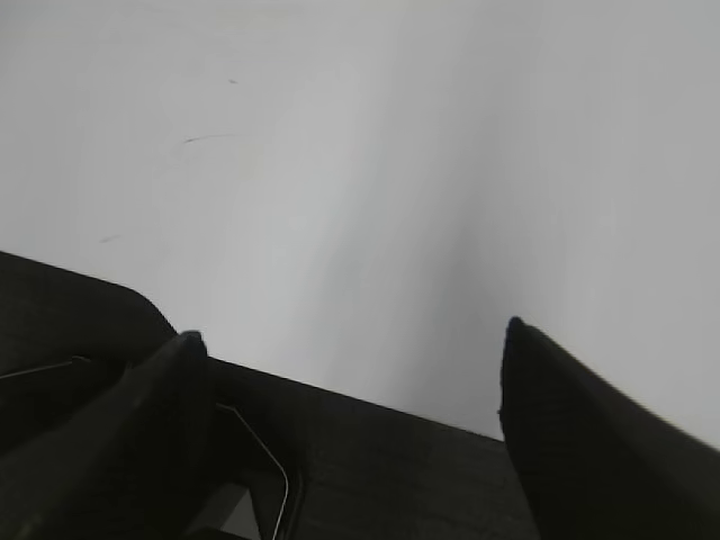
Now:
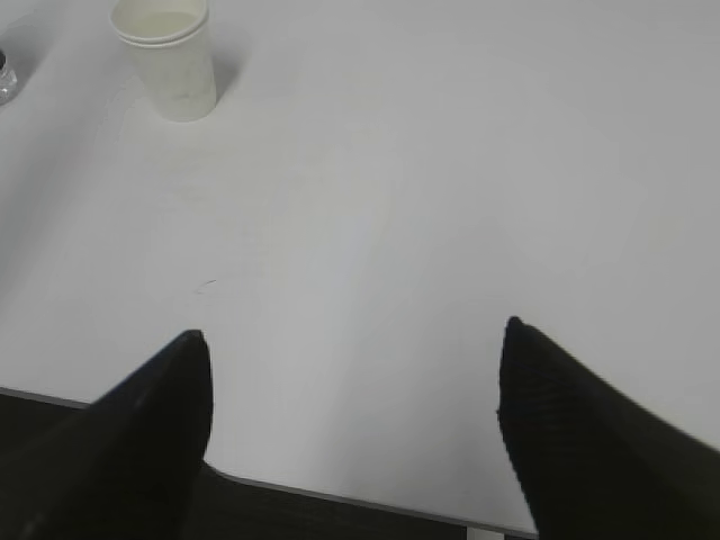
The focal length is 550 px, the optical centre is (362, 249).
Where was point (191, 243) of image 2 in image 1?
[183, 90]
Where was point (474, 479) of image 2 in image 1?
[460, 395]
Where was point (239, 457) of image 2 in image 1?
[225, 345]
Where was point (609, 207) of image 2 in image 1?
[687, 103]
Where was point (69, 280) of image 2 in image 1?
[43, 121]
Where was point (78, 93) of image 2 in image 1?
out of view
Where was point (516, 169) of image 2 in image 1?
[589, 34]
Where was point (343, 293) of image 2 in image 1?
[354, 175]
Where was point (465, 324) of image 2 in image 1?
[484, 230]
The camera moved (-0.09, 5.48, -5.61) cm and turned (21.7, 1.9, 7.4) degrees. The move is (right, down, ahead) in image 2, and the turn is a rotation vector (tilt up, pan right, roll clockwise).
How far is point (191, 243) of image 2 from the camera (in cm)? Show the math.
Match in image 1: (183, 90)
Lens distortion: small
With the camera's turn undone = (183, 90) rotated by (-21.7, -1.9, -7.4) degrees = (162, 327)
Parallax in y = 327 - 243 = 84 px
Pixels from centre = 327 - 249 = 78 px
Depth = (focal length * move down - pixels from centre * move ahead) / parallax = (550 * 5.48 - 78 * (-5.61)) / 84 = (3014 - (-437.58)) / 84 = 3451.58 / 84 = 41.1 cm
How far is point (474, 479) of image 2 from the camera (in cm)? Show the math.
Match in image 1: (460, 395)
Lens distortion: small
With the camera's turn undone = (460, 395) rotated by (-21.7, -1.9, -7.4) degrees = (495, 637)
Parallax in y = 637 - 479 = 158 px
Pixels from centre = 637 - 249 = 388 px
Depth = (focal length * move down - pixels from centre * move ahead) / parallax = (550 * 5.48 - 388 * (-5.61)) / 158 = (3014 - (-2176.68)) / 158 = 5190.68 / 158 = 32.9 cm
